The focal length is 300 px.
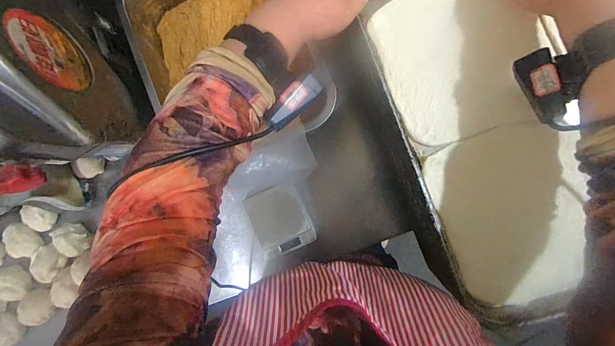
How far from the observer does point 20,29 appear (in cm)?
30.7

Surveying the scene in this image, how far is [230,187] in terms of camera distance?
1.828 ft

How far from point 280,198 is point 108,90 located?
317 millimetres

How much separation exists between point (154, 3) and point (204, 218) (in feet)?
1.495

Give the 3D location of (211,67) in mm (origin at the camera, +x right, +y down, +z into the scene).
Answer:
(-87, -96, 270)

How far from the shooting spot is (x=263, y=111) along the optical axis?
0.301 metres

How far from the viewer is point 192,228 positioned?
0.249m

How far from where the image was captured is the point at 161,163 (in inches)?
9.98

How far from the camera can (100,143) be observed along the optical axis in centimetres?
35.6

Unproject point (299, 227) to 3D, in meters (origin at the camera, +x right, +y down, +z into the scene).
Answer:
(-0.015, 0.103, 0.562)

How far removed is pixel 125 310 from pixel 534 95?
400mm

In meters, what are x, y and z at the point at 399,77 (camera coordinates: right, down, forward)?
(0.115, -0.119, 0.372)

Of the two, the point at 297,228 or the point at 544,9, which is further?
the point at 297,228

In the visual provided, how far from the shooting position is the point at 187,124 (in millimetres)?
256

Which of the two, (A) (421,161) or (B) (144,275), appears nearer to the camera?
(B) (144,275)

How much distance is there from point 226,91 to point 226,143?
47 millimetres

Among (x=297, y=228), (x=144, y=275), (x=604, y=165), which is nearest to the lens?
(x=144, y=275)

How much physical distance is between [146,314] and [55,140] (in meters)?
0.238

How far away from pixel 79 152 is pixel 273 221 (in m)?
0.323

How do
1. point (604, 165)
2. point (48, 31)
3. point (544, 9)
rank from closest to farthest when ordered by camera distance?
point (604, 165)
point (544, 9)
point (48, 31)

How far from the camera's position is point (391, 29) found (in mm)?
376

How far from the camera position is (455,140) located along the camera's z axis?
357 millimetres

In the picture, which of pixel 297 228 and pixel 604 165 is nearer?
pixel 604 165
